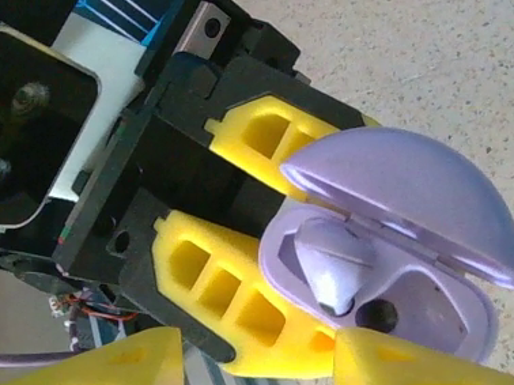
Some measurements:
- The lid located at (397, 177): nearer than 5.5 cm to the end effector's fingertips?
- yes
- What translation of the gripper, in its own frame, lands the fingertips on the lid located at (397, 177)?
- right: 2.4 cm; up: 2.8 cm; forward: 1.3 cm
